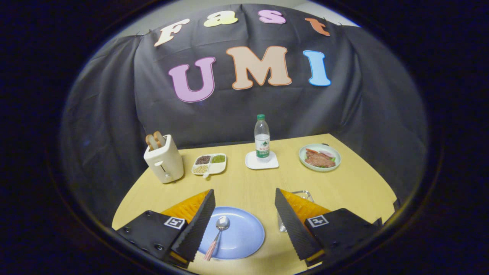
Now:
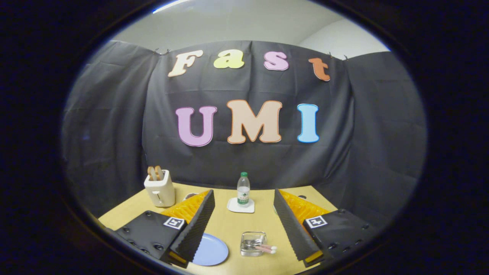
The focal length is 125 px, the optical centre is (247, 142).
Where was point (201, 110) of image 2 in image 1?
[197, 63]
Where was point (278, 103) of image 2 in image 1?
[283, 48]
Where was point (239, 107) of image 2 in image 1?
[241, 53]
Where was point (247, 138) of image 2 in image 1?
[255, 82]
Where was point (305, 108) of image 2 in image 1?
[312, 54]
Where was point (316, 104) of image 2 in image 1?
[321, 52]
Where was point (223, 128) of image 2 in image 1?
[225, 77]
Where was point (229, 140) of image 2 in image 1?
[234, 87]
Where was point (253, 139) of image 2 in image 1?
[261, 82]
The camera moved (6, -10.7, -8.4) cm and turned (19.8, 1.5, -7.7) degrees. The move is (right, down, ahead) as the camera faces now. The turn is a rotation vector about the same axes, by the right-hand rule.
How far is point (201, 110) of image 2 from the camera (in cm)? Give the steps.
In image 1: (197, 63)
Lens distortion: too large to triangulate
Estimated depth ~ 79.7 cm
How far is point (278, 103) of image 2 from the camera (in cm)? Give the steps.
In image 1: (283, 48)
Lens distortion: too large to triangulate
Estimated depth ~ 80.7 cm
